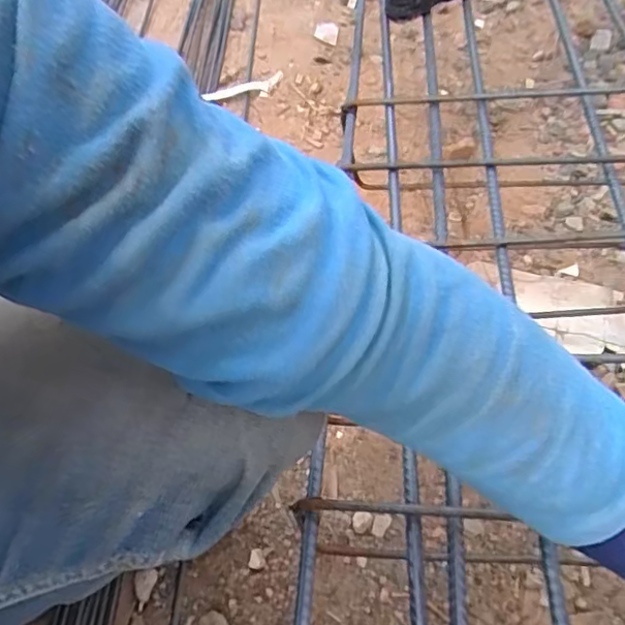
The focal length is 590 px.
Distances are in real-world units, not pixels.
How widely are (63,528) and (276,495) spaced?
1.067ft

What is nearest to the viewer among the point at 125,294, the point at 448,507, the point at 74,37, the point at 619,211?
the point at 74,37

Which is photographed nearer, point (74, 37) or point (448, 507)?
point (74, 37)

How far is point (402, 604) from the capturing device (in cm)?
51.3

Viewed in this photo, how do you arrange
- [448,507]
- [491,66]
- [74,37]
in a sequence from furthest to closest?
[491,66], [448,507], [74,37]

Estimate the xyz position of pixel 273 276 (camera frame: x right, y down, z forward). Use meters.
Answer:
(-0.013, -0.012, 0.192)

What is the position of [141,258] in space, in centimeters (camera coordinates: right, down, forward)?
(-5.2, -1.7, 18.0)

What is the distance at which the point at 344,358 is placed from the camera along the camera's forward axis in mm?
213

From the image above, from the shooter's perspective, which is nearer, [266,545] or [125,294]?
[125,294]

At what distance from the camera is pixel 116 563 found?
0.279 m

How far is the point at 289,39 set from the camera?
3.446ft

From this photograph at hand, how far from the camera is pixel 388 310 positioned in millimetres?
218

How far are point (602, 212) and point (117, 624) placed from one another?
722mm

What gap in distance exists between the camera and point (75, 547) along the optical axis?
0.890ft

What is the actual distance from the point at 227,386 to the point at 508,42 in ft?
3.242

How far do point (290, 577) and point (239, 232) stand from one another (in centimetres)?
43.0

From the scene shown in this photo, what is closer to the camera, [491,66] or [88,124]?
[88,124]

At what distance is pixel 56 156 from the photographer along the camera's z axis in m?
0.160

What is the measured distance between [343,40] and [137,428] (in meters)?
0.963

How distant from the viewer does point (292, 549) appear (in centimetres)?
54.5

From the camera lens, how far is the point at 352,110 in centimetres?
61.0

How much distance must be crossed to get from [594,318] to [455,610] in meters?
0.376

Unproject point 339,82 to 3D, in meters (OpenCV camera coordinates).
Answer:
(0.044, -0.376, 0.942)
